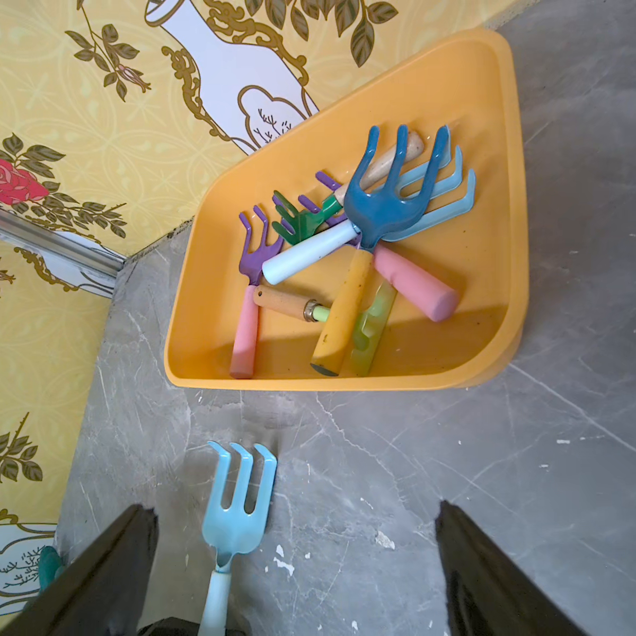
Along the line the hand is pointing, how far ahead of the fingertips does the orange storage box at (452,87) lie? Roughly 295 mm.
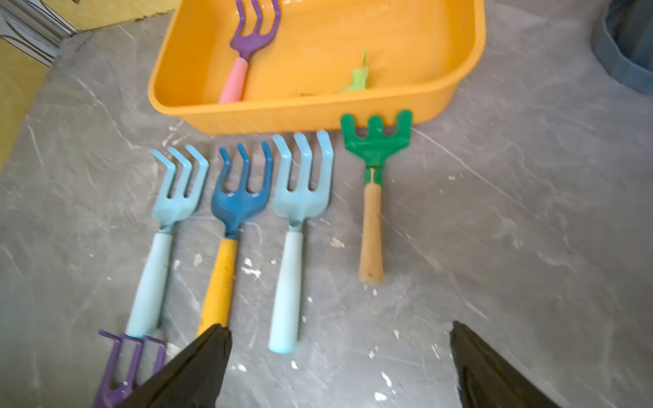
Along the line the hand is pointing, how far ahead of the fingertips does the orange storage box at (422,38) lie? Roughly 281 mm.
